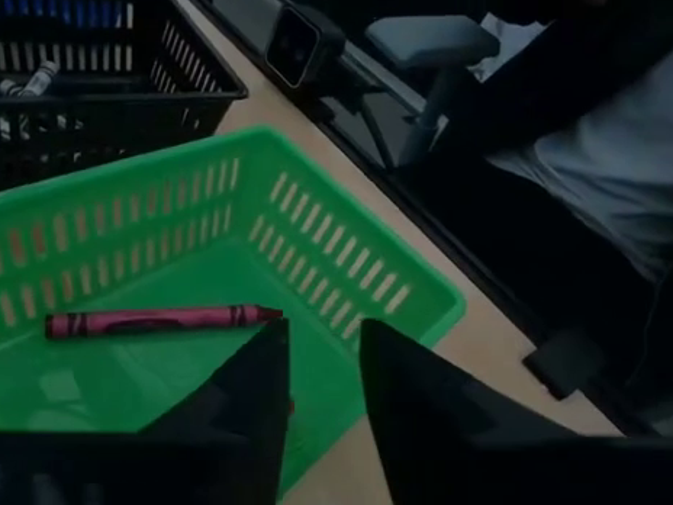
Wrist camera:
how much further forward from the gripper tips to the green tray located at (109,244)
Still 0.070 meters.
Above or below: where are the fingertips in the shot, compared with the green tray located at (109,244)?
In the shot, the fingertips are below the green tray located at (109,244).
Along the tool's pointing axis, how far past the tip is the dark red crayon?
Around 0.068 meters to go.
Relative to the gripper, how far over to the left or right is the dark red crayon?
It comes to 0.059 meters to the left.
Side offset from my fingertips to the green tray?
Roughly 0.076 meters to the left for the green tray.
